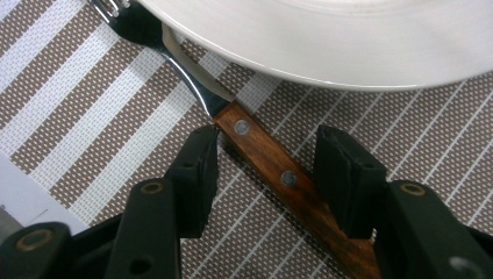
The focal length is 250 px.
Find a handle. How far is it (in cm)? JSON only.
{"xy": [290, 181], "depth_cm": 9.1}
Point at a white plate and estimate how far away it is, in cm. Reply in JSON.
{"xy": [354, 44], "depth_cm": 8.6}
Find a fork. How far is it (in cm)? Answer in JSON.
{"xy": [130, 20], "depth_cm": 10.9}
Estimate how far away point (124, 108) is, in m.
0.111
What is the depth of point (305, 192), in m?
0.091
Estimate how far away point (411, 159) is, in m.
0.112
